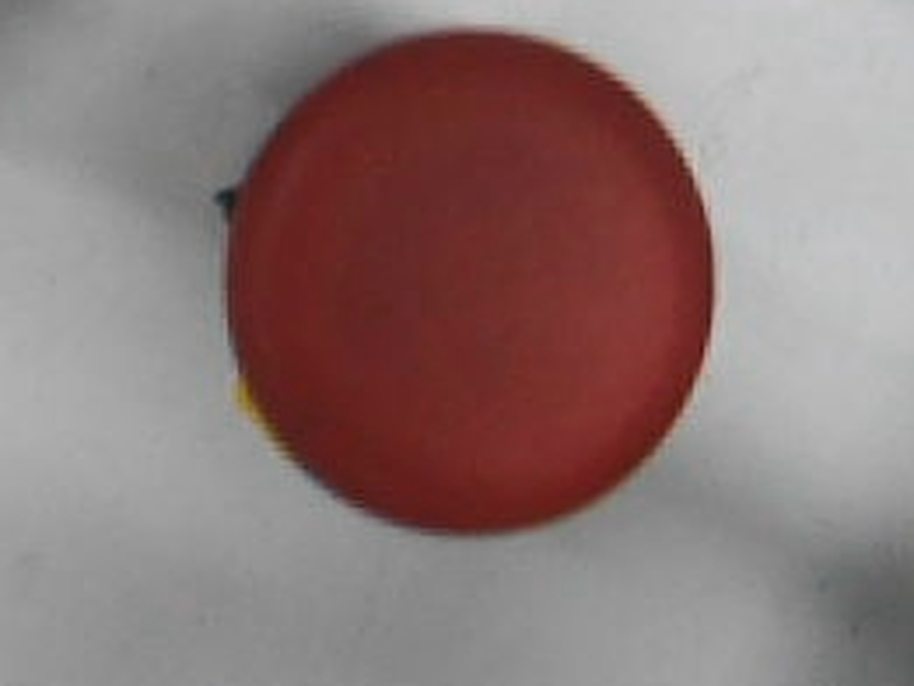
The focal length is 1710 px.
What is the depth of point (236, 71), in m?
0.20
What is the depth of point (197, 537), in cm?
21.0
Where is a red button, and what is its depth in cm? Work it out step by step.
Position in the image: (471, 229)
Edge pixels: (471, 33), (471, 530)
Size in pixels = 530 - 33 = 497 px
Real size ≈ 3.9 cm
Distance from the camera = focal length * real size / size in pixels = 1710 * 3.9 / 497 = 13.4 cm
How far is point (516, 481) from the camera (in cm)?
13.7
